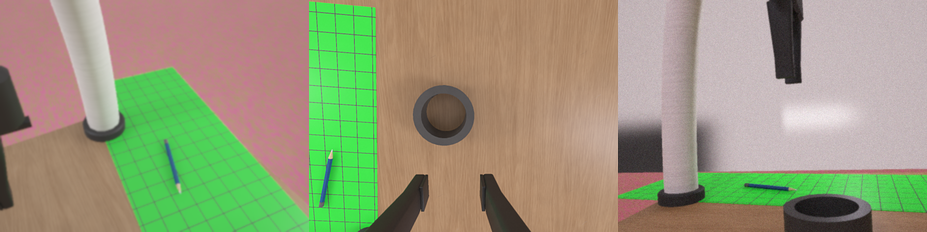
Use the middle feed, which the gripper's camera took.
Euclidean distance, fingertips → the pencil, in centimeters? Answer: 34.0cm.
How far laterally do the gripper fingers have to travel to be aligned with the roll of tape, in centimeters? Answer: Left: 4.9cm.
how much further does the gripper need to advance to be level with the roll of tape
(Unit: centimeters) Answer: 16.7cm.
